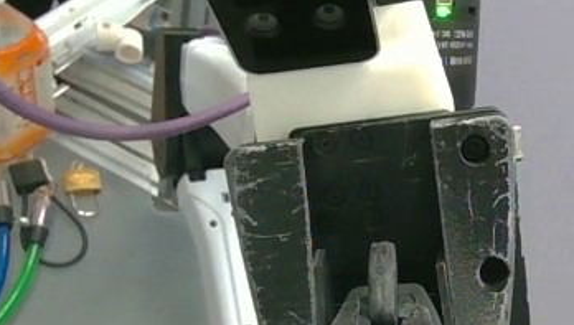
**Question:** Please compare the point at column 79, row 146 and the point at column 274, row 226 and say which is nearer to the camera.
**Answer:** The point at column 274, row 226

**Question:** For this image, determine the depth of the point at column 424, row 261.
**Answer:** 18.8 cm

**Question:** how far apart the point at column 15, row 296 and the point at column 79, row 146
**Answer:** 23.2 cm

